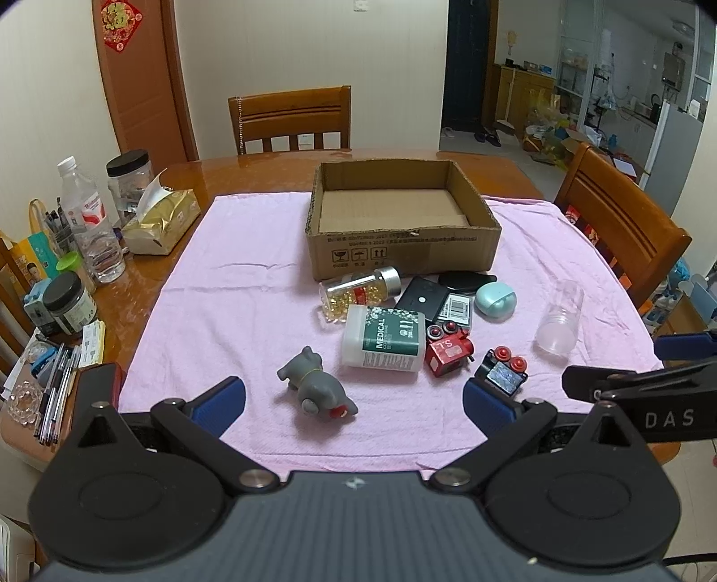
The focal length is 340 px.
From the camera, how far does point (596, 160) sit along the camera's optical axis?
0.556m

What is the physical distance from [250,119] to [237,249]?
0.647 m

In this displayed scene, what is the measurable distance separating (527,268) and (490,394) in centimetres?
41.0

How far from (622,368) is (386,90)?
2119 mm

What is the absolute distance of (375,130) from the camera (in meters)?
2.072

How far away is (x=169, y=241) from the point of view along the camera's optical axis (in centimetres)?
48.8

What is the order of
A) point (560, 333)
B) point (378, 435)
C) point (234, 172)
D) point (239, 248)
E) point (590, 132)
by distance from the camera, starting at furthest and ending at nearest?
1. point (590, 132)
2. point (234, 172)
3. point (239, 248)
4. point (560, 333)
5. point (378, 435)

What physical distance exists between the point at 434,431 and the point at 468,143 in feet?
10.943

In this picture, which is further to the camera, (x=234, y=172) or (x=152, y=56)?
(x=152, y=56)

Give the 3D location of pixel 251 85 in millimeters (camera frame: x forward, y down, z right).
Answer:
(1798, -1423, -681)

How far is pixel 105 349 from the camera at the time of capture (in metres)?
0.357

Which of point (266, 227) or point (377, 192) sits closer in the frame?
point (266, 227)

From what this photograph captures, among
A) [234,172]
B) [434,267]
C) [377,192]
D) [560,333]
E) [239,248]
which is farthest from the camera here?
[234,172]

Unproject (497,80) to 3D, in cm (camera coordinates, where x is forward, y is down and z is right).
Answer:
(290.4, -248.7, 161.0)

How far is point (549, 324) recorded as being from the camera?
0.334m

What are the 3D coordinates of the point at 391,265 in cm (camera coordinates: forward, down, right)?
(42.5, -4.5, 4.7)

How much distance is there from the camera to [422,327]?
0.334 meters

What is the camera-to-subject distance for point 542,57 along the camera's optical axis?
2.680 metres

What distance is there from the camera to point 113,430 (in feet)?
0.216

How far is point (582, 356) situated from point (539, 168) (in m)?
3.020

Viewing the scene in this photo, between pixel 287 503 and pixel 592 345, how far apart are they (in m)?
0.434

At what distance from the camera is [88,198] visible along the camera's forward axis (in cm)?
36.4

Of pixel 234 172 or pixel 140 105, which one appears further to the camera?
pixel 140 105
